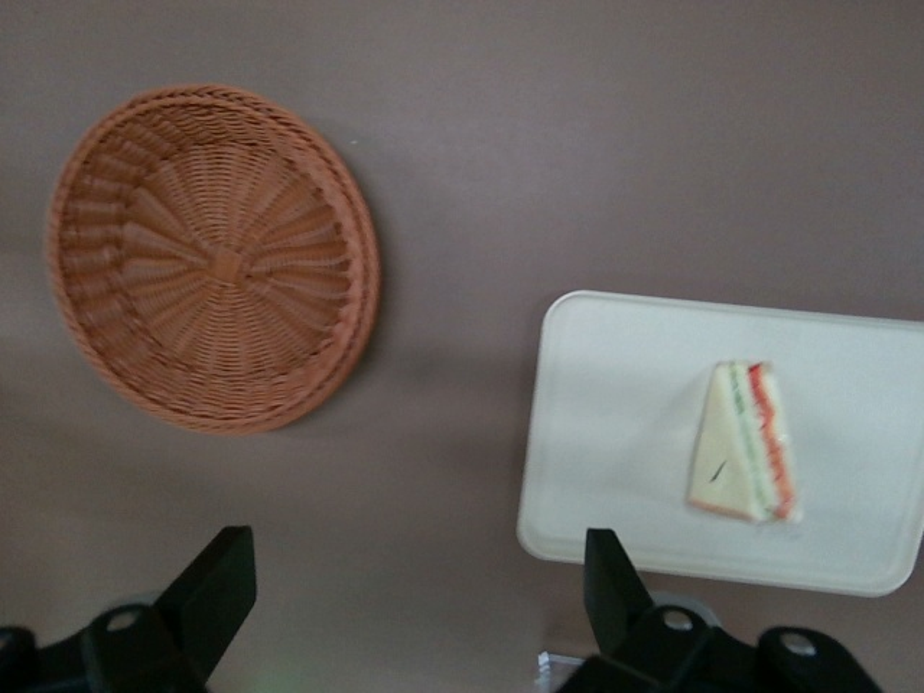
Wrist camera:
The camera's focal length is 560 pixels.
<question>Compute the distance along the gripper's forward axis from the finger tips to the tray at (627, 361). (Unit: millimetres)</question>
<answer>355 mm</answer>
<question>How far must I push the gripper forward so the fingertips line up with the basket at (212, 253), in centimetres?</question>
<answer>36.6 cm</answer>
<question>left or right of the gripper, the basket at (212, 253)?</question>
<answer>left</answer>
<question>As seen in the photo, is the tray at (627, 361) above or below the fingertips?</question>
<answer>above</answer>
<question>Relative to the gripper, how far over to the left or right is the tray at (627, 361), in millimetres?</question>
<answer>right: 163 mm</answer>
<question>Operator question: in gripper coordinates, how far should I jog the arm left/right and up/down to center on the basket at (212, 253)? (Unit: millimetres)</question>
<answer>left: 217 mm, then up: 85 mm</answer>
